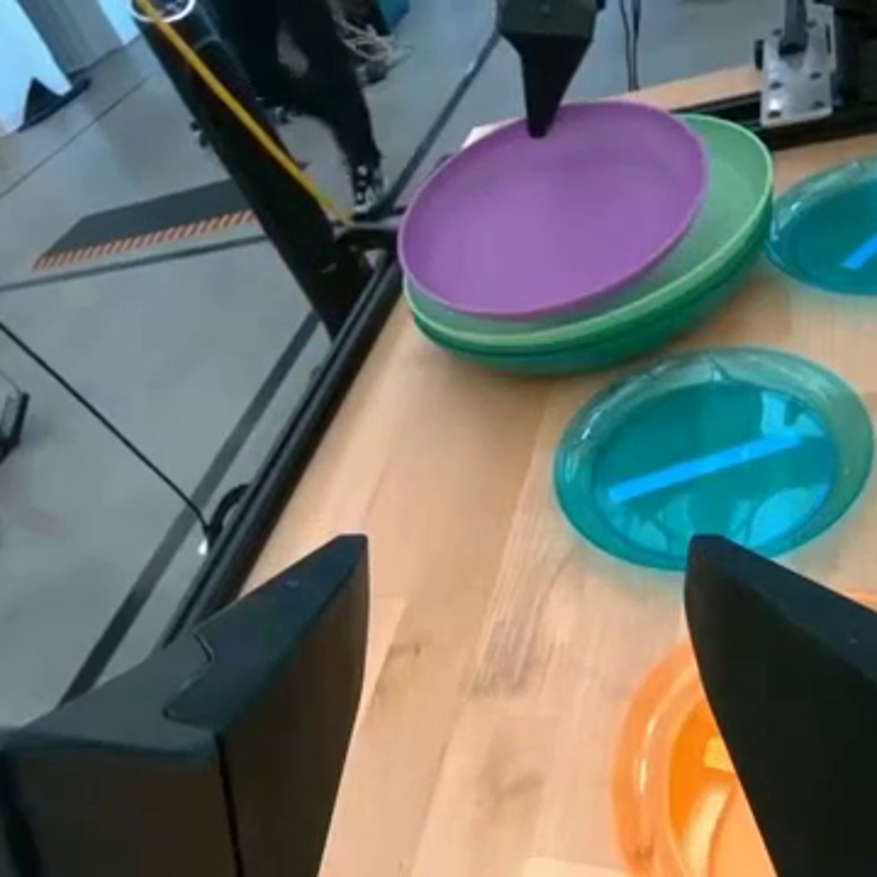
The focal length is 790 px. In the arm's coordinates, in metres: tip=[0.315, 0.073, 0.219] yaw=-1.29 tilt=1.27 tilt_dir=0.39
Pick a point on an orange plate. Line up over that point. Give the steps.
Orange plate: pixel (688, 836)
Spot straight below the gripper: below the image
Error right in the image ≈ -0.001 m
Error up in the image ≈ 0.064 m
Image right, in the arm's axes = (cos(yaw), sin(yaw)) = (cos(-1.29), sin(-1.29)) = (0.277, -0.961)
Image up, in the arm's axes = (-sin(yaw), cos(yaw)) = (0.961, 0.277)
Move = error right × image right + error up × image up = -0.001 × (0.277, -0.961) + 0.064 × (0.961, 0.277) = (0.061, 0.019) m
New position = tip + move = (0.315, 0.073) + (0.061, 0.019) = (0.376, 0.092) m
Distance to move = √(0.061² + 0.019²) = 0.064 m
Lined up to begin with (within 0.02 m)? 0.064 ≥ 0.02, so no
